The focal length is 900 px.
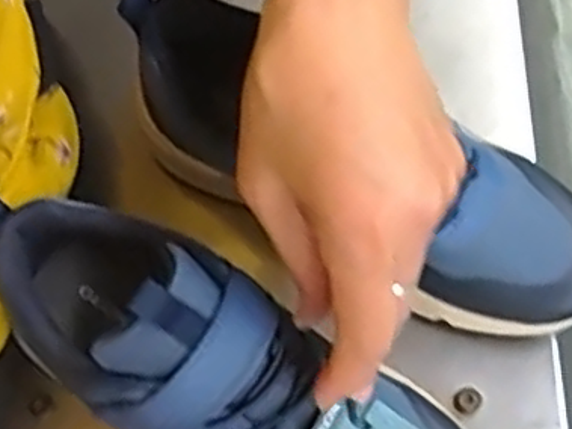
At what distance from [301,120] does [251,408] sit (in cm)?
12.1

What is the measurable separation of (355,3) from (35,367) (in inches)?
9.52

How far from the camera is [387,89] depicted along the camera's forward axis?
292 millimetres

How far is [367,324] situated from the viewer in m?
0.296

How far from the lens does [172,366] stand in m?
0.328

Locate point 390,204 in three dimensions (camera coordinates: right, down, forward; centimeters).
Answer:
(3.3, -0.3, 27.9)

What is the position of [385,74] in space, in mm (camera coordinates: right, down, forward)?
(33, -46, 294)

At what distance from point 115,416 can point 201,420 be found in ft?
0.111

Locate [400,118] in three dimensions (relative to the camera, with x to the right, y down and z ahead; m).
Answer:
(0.037, -0.031, 0.290)

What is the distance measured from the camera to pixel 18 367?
1.404 feet

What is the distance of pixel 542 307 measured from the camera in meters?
0.390

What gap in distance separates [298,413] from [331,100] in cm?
13.2

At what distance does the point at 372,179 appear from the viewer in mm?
278

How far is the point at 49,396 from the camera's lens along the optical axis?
43.1cm

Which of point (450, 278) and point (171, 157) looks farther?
point (171, 157)

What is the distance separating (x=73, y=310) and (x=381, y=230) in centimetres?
18.7

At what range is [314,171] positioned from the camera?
0.928ft

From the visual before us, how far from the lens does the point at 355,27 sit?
29.1 cm

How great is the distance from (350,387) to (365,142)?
88 mm
